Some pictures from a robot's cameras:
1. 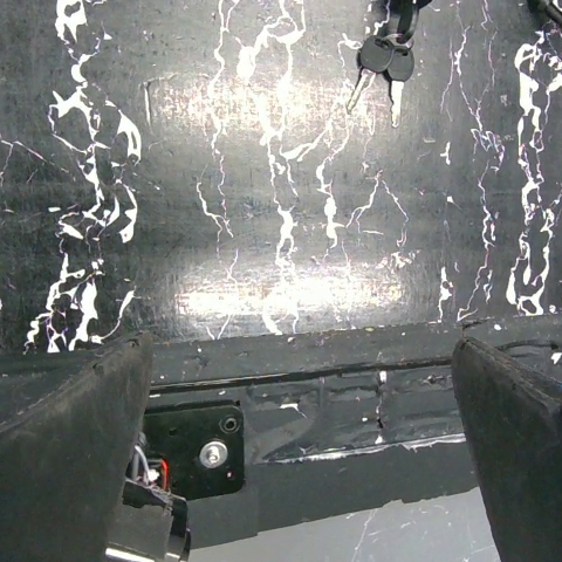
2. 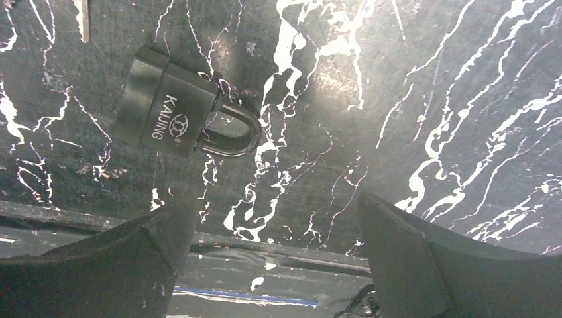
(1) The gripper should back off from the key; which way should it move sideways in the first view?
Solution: Left.
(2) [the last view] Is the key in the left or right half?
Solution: Left.
